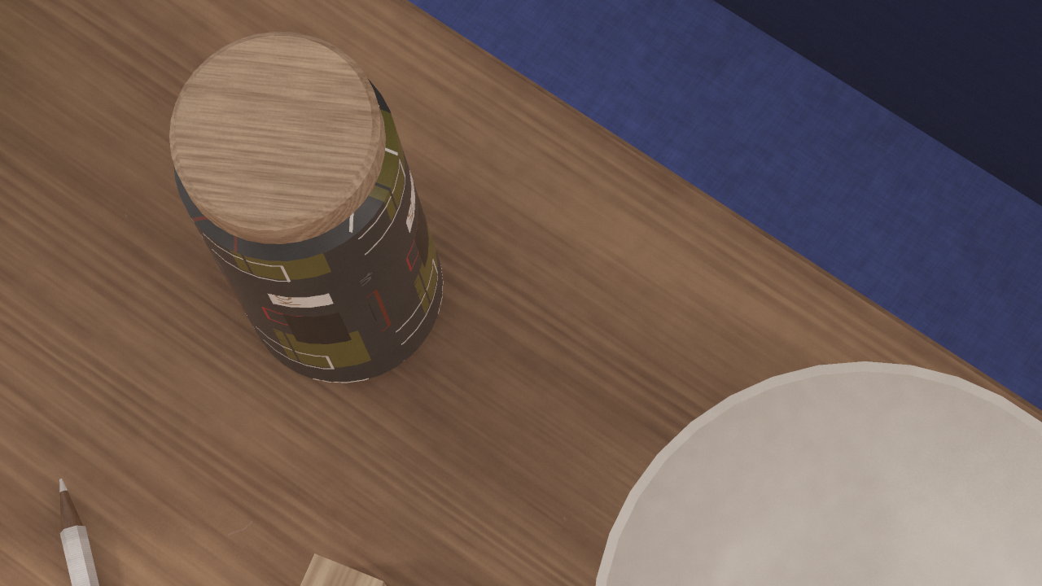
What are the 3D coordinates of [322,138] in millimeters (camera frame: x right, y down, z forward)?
(-52, -41, 741)

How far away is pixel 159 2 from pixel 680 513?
0.810ft

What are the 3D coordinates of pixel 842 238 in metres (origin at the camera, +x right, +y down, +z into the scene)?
(0.174, -0.030, 1.522)

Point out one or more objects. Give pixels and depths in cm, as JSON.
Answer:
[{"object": "jar", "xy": [308, 204], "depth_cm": 73.5}]

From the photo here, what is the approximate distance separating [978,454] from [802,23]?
720mm

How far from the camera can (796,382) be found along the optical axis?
0.810 metres

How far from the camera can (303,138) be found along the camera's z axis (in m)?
0.741

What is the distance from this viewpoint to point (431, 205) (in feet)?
2.910

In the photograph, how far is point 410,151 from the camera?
0.893 m

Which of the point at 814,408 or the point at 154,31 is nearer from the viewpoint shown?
the point at 814,408

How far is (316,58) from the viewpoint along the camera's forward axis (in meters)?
0.748

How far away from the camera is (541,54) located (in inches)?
61.74

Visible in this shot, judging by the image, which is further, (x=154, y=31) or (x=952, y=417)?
(x=154, y=31)

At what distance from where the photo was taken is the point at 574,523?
852 millimetres

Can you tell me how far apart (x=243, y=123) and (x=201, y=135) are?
1.2 cm

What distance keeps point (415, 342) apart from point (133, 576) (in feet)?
0.366

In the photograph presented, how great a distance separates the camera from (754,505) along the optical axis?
83.4cm

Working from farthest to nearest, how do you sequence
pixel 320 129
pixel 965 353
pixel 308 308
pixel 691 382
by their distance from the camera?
pixel 965 353
pixel 691 382
pixel 308 308
pixel 320 129
